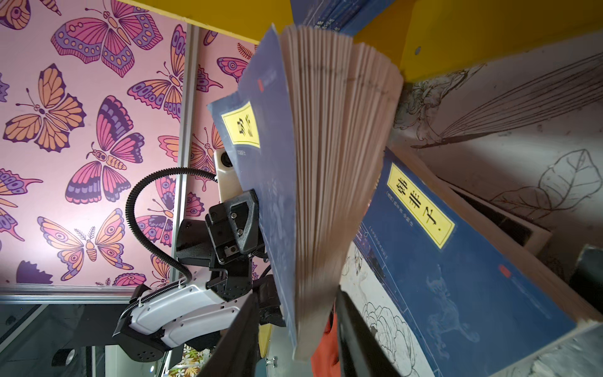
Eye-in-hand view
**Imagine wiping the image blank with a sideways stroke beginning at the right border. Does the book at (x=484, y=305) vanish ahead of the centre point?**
yes

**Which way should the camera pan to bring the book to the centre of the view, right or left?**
right

